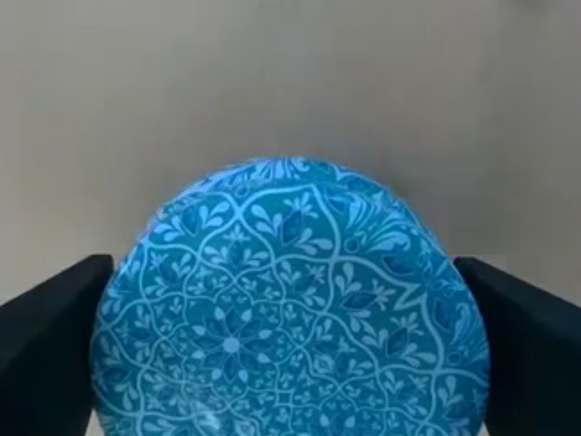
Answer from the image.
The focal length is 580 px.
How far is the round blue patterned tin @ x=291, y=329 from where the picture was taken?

84mm

